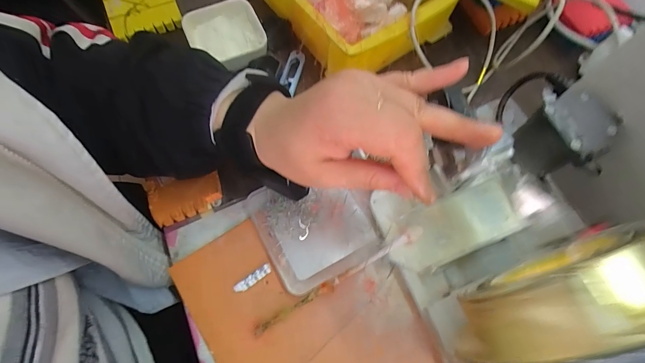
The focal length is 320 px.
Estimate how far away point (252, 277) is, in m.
0.291
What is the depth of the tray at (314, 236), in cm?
30.8
